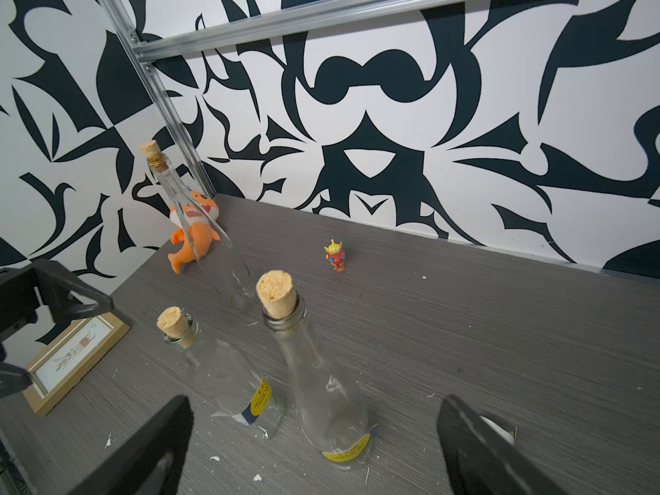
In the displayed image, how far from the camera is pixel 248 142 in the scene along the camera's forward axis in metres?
0.748

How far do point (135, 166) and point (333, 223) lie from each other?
55.8 centimetres

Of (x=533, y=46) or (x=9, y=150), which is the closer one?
(x=533, y=46)

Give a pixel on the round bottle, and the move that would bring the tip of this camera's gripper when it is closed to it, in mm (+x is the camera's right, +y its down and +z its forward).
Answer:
(323, 385), offset (-3, 52, 127)

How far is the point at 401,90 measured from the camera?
0.491 meters

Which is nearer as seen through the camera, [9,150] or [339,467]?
[339,467]

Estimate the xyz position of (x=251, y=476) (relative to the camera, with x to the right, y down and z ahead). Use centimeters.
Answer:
(-11.1, 30.2, 38.5)

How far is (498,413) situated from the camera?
0.387m

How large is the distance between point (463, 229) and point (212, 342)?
52.7 cm

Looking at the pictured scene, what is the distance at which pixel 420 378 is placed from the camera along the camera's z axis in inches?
17.12

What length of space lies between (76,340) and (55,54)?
576 millimetres

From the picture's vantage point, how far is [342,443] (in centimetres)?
27.4

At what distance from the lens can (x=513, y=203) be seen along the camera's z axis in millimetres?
517

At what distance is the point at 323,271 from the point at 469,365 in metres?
0.320

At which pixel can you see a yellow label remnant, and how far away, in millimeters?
(346, 453), 290 millimeters

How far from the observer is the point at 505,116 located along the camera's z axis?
0.443 metres

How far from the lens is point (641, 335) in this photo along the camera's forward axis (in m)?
0.422

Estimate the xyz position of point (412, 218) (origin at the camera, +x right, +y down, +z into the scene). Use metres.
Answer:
(0.187, -0.063, 0.644)

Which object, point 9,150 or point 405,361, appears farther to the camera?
point 9,150
